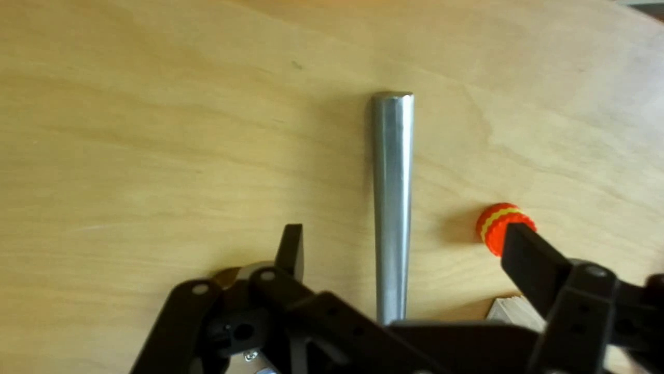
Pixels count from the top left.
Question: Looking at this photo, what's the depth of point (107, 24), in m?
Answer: ~0.177 metres

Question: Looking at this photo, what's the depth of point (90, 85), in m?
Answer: ~0.188 metres

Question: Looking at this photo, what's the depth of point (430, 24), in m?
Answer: ~0.191 metres

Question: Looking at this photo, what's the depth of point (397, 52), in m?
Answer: ~0.195 metres

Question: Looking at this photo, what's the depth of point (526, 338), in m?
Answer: ~0.091 metres

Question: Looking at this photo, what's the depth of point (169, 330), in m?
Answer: ~0.090 metres

